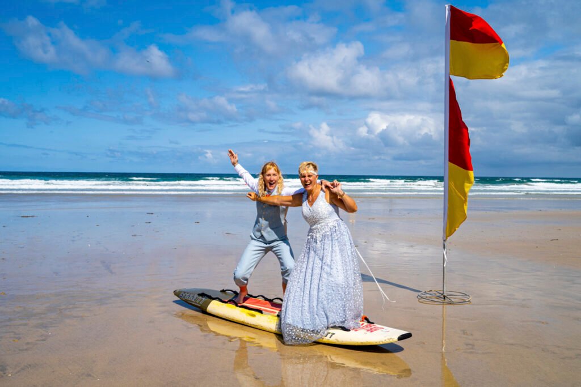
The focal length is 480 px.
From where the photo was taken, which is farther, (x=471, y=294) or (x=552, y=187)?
(x=552, y=187)

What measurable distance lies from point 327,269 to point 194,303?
2111 mm

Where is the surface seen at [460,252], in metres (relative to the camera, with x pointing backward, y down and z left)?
(-10.40, 1.28, -3.69)

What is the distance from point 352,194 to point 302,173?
3112 centimetres

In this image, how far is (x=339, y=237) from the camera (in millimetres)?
5035

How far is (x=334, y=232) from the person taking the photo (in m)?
5.05

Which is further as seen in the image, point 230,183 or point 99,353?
point 230,183

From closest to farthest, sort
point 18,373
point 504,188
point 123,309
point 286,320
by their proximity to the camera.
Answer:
point 18,373 → point 286,320 → point 123,309 → point 504,188

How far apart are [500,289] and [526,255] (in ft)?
10.9

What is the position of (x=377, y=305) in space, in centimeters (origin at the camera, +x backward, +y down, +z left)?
(-638, 149, -116)

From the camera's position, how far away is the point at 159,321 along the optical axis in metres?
5.67

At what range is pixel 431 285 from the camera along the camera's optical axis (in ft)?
24.6

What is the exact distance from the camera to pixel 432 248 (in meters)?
10.8

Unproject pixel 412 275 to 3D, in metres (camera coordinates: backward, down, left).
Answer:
(-8.14, 1.39, -2.06)

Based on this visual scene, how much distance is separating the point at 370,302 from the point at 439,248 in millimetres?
4850

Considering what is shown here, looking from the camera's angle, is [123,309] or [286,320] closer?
[286,320]

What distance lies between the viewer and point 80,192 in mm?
31125

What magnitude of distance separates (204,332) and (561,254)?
8.18 m

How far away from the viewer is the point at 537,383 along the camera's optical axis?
3988 mm

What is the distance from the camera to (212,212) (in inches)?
725

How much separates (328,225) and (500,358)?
2.07m

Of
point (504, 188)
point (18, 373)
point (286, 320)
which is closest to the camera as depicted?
point (18, 373)

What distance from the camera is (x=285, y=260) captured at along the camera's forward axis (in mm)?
5883
